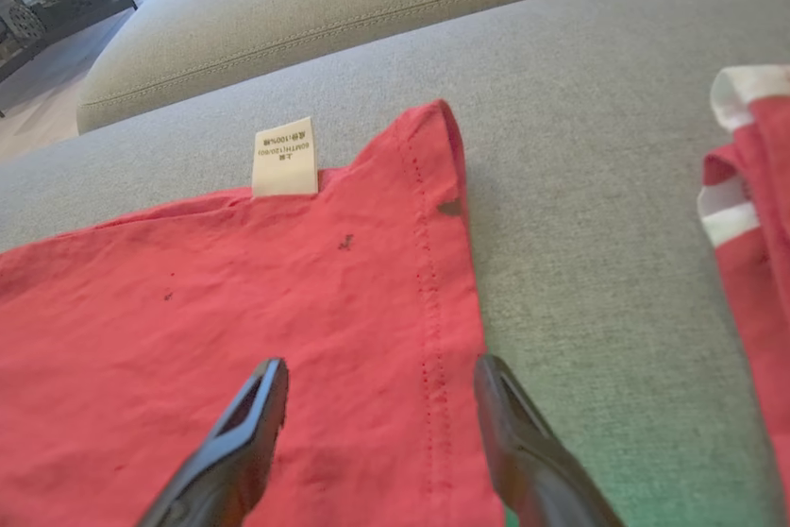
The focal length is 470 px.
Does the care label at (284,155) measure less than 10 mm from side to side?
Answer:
No
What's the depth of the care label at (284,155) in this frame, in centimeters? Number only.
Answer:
19.0
